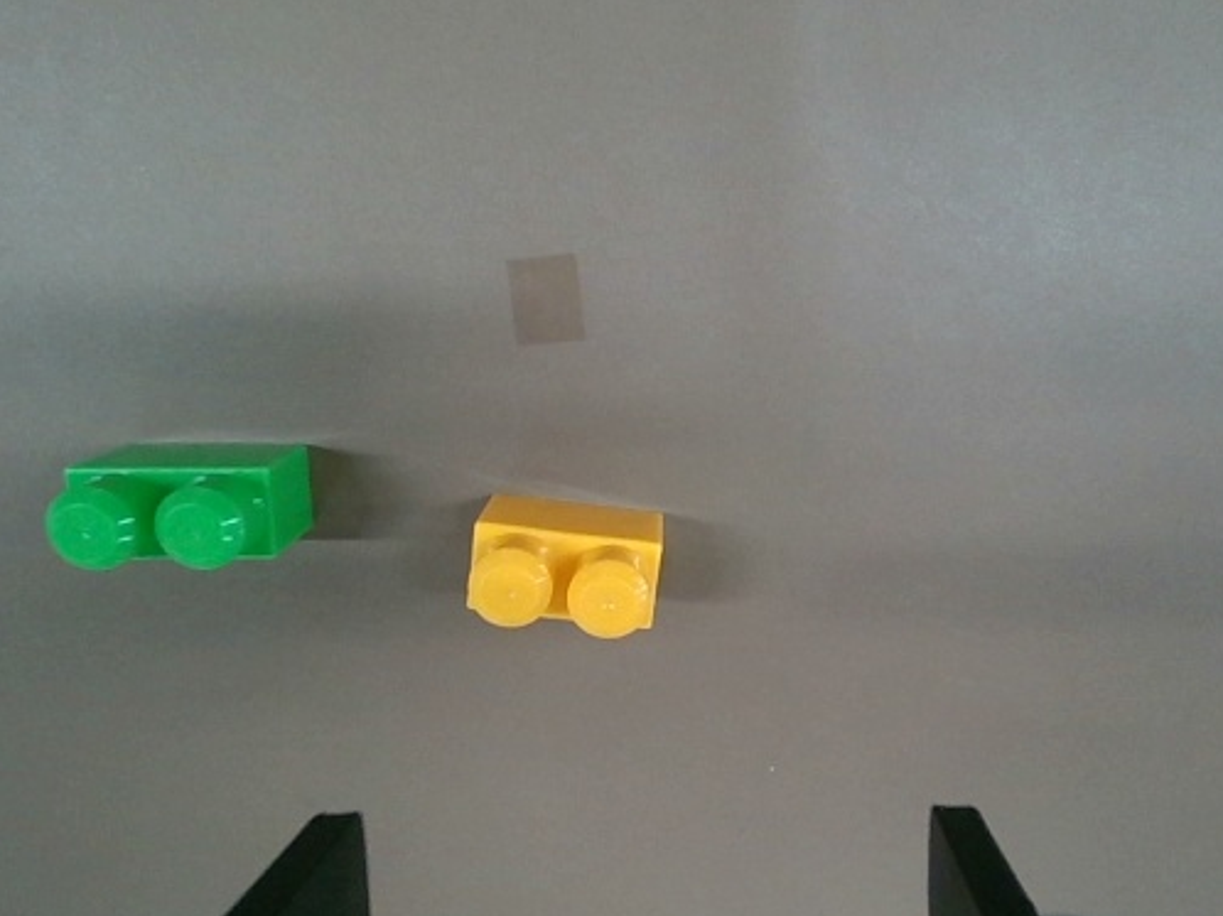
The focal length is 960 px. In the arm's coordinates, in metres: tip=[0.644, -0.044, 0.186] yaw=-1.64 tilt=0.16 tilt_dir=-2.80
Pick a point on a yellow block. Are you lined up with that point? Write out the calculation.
Yellow block: pixel (566, 561)
Going straight down, the gripper lands at: (651, 545)
Error right in the picture ≈ -0.028 m
Error up in the picture ≈ -0.004 m
Picture right, in the arm's axes = (cos(yaw), sin(yaw)) = (cos(-1.64), sin(-1.64)) = (-0.069, -0.998)
Picture up, in the arm's axes = (-sin(yaw), cos(yaw)) = (0.998, -0.069)
Move = error right × picture right + error up × picture up = -0.028 × (-0.069, -0.998) + (-0.004) × (0.998, -0.069) = (-0.002, 0.028) m
Target = tip + move = (0.644, -0.044) + (-0.002, 0.028) = (0.642, -0.016) m
Distance to move = √((-0.002)² + 0.028²) = 0.028 m
Lined up (within 0.02 m)? 0.028 ≥ 0.02, so no
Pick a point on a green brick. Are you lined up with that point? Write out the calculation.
Green brick: pixel (205, 507)
Going straight down, the gripper lands at: (651, 545)
Error right in the picture ≈ -0.133 m
Error up in the picture ≈ 0.023 m
Picture right, in the arm's axes = (cos(yaw), sin(yaw)) = (cos(-1.64), sin(-1.64)) = (-0.069, -0.998)
Picture up, in the arm's axes = (-sin(yaw), cos(yaw)) = (0.998, -0.069)
Move = error right × picture right + error up × picture up = -0.133 × (-0.069, -0.998) + 0.023 × (0.998, -0.069) = (0.032, 0.131) m
Target = tip + move = (0.644, -0.044) + (0.032, 0.131) = (0.676, 0.087) m
Distance to move = √(0.032² + 0.131²) = 0.135 m
Lined up (within 0.02 m)? 0.135 ≥ 0.02, so no
